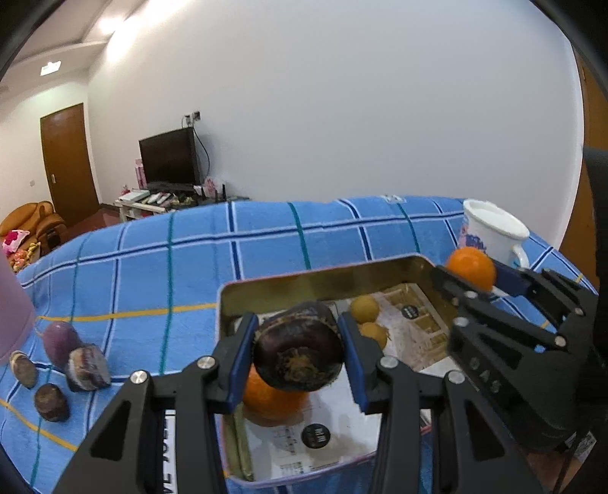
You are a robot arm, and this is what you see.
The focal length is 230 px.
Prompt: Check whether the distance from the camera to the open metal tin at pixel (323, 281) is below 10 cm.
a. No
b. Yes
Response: a

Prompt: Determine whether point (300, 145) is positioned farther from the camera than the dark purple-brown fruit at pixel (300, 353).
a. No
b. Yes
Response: b

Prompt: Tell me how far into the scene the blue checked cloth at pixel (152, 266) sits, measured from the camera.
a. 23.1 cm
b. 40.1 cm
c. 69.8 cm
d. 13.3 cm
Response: a

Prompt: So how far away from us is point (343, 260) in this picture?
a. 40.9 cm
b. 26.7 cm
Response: b

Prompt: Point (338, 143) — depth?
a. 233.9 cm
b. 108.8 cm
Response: b

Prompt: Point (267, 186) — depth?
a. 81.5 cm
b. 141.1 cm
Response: b

